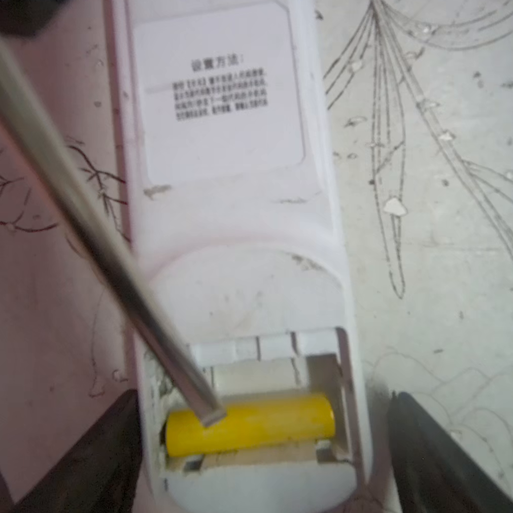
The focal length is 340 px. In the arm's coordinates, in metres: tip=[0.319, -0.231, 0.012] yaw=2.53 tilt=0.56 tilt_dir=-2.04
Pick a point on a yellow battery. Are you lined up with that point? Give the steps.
Yellow battery: at (261, 422)
Going straight down, the gripper lands at: (261, 415)
Gap right in the picture ≈ 0.001 m
Gap up in the picture ≈ 0.002 m
Picture right, in the arm's axes = (cos(yaw), sin(yaw)) = (cos(2.53), sin(2.53)) = (-0.819, 0.574)
Picture up, in the arm's axes = (-sin(yaw), cos(yaw)) = (-0.574, -0.819)
Move = gap right * picture right + gap up * picture up = 0.001 * (-0.819, 0.574) + 0.002 * (-0.574, -0.819) = (-0.002, -0.001) m
Target = tip + move = (0.319, -0.231) + (-0.002, -0.001) = (0.317, -0.232) m
Distance to move = sqrt((-0.002)^2 + (-0.001)^2) = 0.002 m
Lined up (within 0.02 m)? 0.002 < 0.02, so yes
